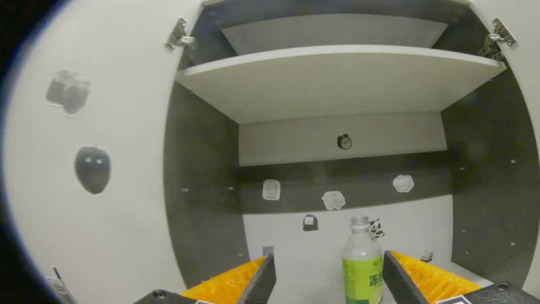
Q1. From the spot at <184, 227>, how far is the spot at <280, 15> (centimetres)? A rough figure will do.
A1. 41

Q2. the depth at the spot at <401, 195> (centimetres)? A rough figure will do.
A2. 40

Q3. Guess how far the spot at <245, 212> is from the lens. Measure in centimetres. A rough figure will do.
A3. 47

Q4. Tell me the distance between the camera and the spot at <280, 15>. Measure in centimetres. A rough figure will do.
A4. 32

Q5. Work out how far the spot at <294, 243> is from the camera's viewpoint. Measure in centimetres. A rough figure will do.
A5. 44

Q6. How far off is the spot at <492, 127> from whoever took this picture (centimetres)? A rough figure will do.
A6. 21

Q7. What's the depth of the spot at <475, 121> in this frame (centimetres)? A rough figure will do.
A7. 26

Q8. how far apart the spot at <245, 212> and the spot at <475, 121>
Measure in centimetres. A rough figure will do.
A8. 53

